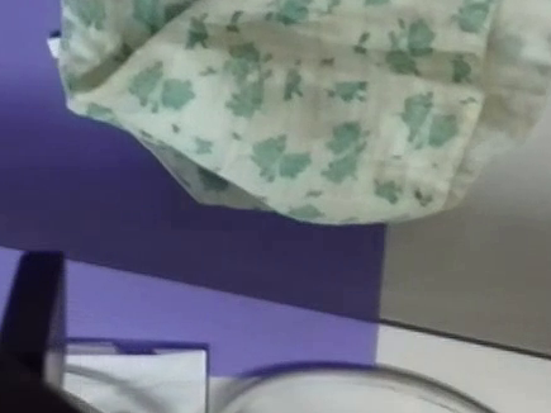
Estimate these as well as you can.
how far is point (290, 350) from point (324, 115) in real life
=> 169 mm
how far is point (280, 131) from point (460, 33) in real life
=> 83 mm
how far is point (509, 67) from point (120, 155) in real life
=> 166 mm
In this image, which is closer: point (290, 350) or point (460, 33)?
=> point (460, 33)
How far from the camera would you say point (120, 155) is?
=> 411 mm
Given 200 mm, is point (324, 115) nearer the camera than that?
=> no
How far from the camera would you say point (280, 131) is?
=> 339 mm
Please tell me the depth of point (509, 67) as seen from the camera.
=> 387 mm
